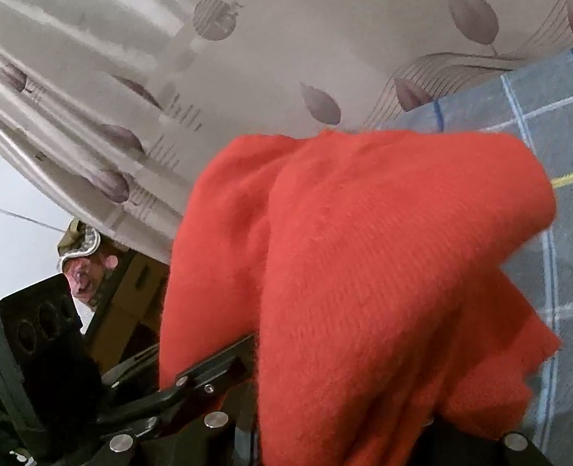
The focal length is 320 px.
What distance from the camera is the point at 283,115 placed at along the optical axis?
0.55 meters

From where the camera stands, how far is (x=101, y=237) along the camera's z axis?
1167 mm

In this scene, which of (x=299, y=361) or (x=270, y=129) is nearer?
(x=299, y=361)

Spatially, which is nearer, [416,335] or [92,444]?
[416,335]

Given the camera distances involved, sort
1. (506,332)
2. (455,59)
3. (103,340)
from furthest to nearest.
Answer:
(103,340), (455,59), (506,332)

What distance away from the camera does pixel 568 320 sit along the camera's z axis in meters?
0.13

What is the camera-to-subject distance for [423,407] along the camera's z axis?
0.228 feet

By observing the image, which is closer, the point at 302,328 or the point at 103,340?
the point at 302,328

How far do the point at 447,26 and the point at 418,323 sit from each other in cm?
39.3

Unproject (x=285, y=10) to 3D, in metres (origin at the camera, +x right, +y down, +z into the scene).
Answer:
(-0.010, -0.313, 0.374)

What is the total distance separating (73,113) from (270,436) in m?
0.89

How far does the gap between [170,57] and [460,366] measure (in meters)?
0.60

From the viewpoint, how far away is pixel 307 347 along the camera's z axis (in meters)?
0.07

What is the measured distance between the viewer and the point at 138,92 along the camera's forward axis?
1.848 ft

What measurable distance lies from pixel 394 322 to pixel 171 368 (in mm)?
141

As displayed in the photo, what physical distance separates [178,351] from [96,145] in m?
0.81

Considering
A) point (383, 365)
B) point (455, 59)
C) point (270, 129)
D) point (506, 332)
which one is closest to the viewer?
point (383, 365)

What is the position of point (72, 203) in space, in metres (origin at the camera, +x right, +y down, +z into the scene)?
(-0.830, -0.139, 1.044)

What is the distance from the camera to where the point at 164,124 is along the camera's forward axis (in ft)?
2.06

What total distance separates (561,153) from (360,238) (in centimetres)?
25.8

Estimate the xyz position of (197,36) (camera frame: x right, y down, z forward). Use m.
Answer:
(-0.152, -0.327, 0.448)

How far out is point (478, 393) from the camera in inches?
2.91

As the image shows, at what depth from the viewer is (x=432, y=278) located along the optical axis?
0.06 meters
